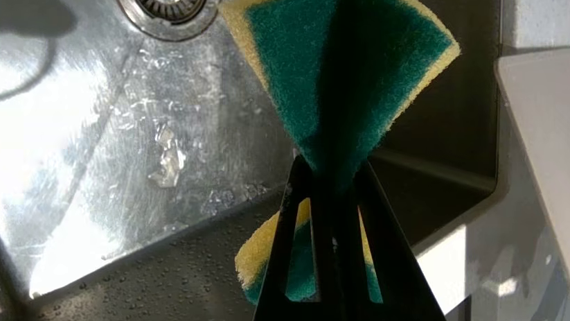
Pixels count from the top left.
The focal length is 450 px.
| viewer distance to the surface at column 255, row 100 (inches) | 21.6 |
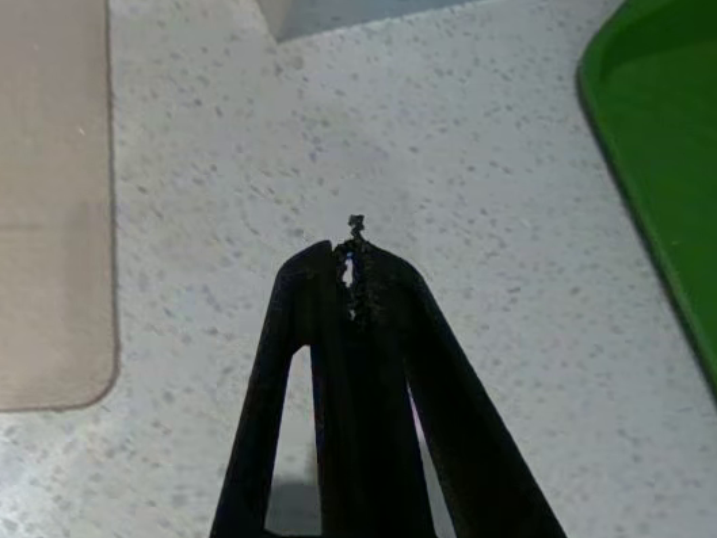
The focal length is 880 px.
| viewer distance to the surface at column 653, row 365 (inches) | 13.6 |
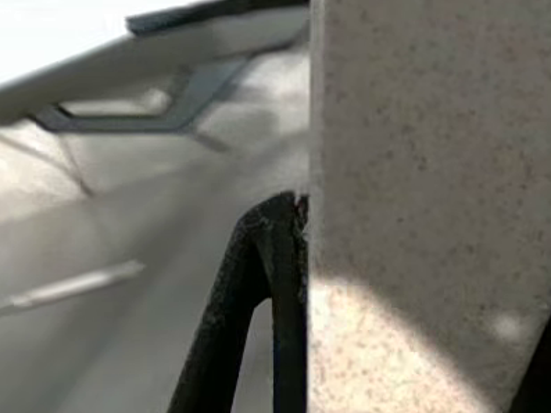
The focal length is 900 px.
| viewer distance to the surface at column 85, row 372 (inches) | 17.8 |
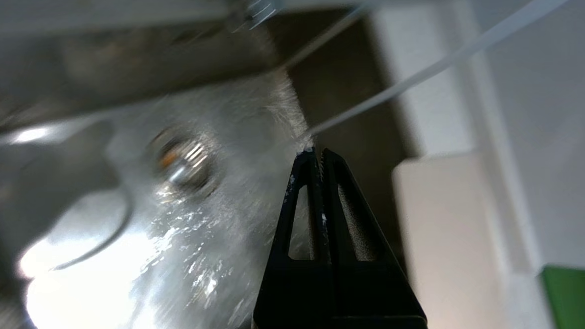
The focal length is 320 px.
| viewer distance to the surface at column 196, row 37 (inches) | 14.5 |
